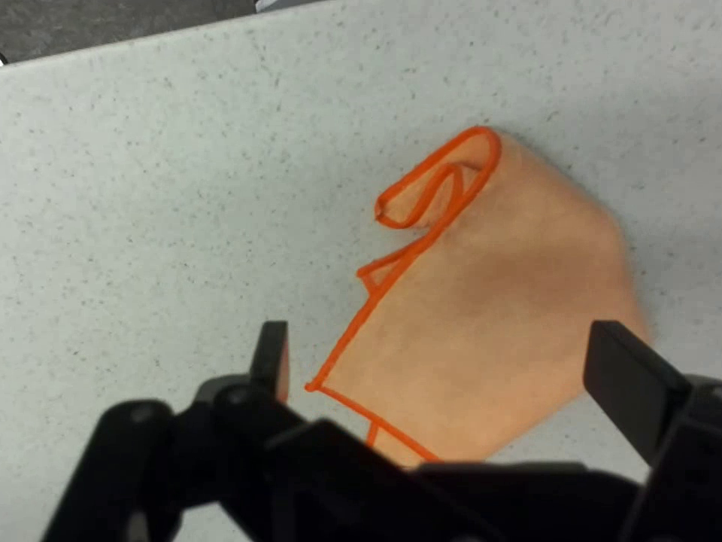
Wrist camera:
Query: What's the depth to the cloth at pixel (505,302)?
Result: I'd estimate 315 mm.
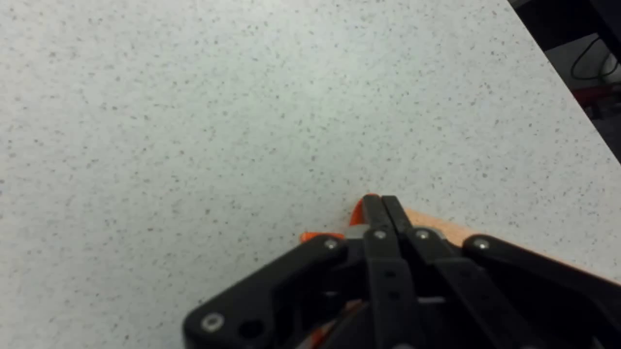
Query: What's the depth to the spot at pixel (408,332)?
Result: I'd estimate 74 mm.
